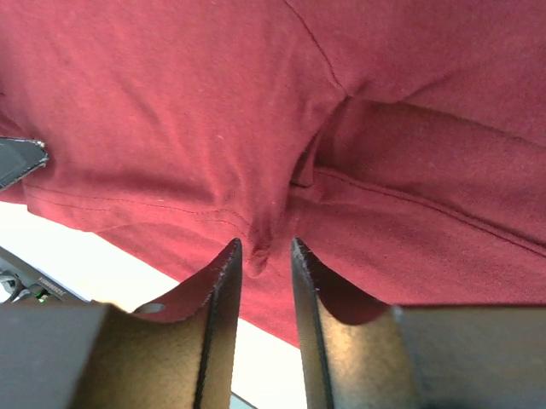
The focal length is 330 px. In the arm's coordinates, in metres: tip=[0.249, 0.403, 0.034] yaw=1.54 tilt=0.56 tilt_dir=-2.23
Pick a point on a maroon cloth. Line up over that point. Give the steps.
Maroon cloth: at (370, 129)
Spot straight below the gripper: (271, 242)
Gap right in the image ~ 0.035 m
Gap up in the image ~ 0.057 m
Image right, in the arm's axes = (cos(yaw), sin(yaw)) = (cos(1.54), sin(1.54)) = (0.031, 1.000)
Image up, in the arm's axes = (-sin(yaw), cos(yaw)) = (-1.000, 0.031)
Move = gap right * image right + gap up * image up = 0.035 * (0.031, 1.000) + 0.057 * (-1.000, 0.031) = (-0.056, 0.037) m
Target = tip + move = (0.249, 0.403) + (-0.056, 0.037) = (0.193, 0.440) m
Length of the move = sqrt((-0.056)**2 + 0.037**2) = 0.067 m
Lined up already (within 0.02 m)? 0.067 >= 0.02, so no
